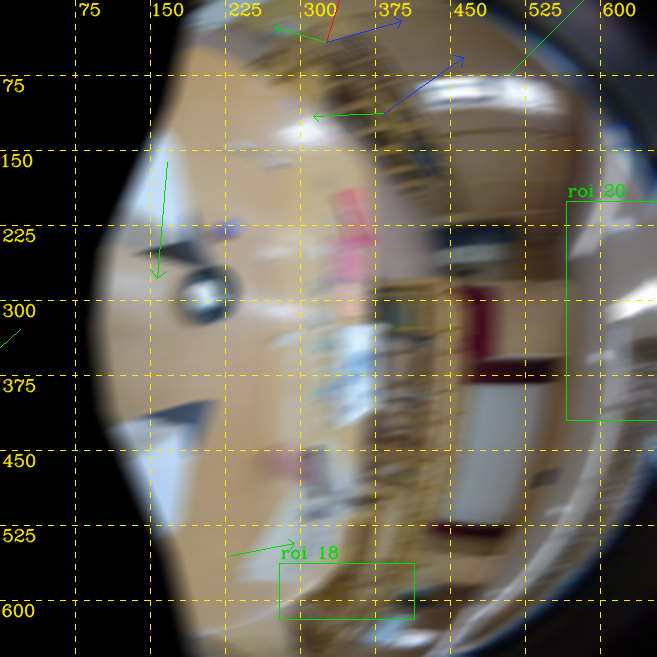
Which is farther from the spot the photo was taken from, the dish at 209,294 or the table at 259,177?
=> the table
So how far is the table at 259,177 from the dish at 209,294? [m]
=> around 0.28 meters
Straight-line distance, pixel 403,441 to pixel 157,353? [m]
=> around 2.56 meters
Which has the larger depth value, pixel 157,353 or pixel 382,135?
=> pixel 382,135
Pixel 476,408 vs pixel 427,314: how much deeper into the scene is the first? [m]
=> around 2.94 meters
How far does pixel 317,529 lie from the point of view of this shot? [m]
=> around 0.61 meters
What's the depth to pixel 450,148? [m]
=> around 2.82 meters
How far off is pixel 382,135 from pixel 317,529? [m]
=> around 3.87 meters
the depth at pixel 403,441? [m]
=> around 2.37 meters
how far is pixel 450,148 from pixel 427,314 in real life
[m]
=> around 2.84 meters
